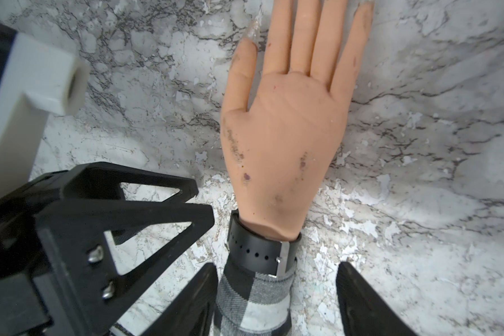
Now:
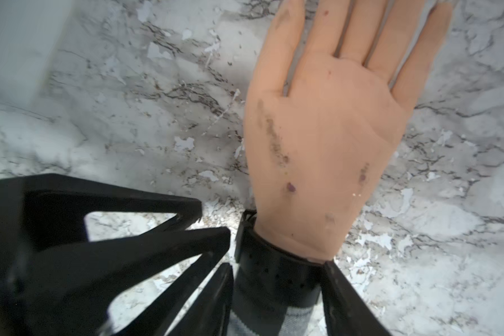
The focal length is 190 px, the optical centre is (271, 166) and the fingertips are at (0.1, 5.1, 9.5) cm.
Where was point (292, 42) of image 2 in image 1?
[245, 73]
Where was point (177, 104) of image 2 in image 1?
[195, 129]
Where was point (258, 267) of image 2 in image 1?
[237, 244]
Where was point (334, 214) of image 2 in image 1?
[282, 196]
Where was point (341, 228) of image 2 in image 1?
[291, 208]
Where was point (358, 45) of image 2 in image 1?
[297, 60]
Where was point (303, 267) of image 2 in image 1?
[265, 241]
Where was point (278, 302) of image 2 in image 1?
[249, 268]
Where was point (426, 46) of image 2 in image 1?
[351, 45]
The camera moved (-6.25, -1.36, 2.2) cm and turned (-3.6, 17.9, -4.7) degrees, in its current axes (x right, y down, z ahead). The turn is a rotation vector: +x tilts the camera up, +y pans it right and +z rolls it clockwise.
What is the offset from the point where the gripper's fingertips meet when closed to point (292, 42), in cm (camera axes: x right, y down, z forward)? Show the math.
In image 1: (245, 73)
Lens distortion: small
Corrected for the turn = (245, 73) rotated by (3.6, -17.9, 4.7) degrees = (187, 43)
Disparity in x = 187 − 292 = -105 px
Pixels from centre = 187 − 271 = -84 px
Depth = (focal length × move right − pixels from centre × move ahead) / disparity = (190 × (-6.25) − (-84) × 2.2) / (-105) = (-1187.5 − (-184.8)) / (-105) = -1002.7 / (-105) = 9.5 cm
Right of the camera ≈ 1.0 cm
Down from the camera ≈ -5.8 cm
From the fingertips = (right, down, depth) − fingertips = (1.0, -5.8, 9.5) − (0.1, 5.1, 9.5) = (0.9, -10.9, 0.0) cm
Between the fingers? no
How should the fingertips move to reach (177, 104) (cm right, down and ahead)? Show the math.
In image 1: (195, 129)
Lens distortion: small
Corrected for the turn = (195, 129) rotated by (3.6, -17.9, 4.7) degrees = (116, 97)
Disparity in x = 116 − 177 = -61 px
Pixels from centre = 116 − 271 = -155 px
Depth = (focal length × move right − pixels from centre × move ahead) / disparity = (190 × (-6.25) − (-155) × 2.2) / (-61) = (-1187.5 − (-341)) / (-61) = -846.5 / (-61) = 13.9 cm
Right of the camera ≈ -6.9 cm
Down from the camera ≈ -4.2 cm
From the fingertips = (right, down, depth) − fingertips = (-6.9, -4.2, 13.9) − (0.1, 5.1, 9.5) = (-7.0, -9.3, 4.4) cm
Between the fingers? no
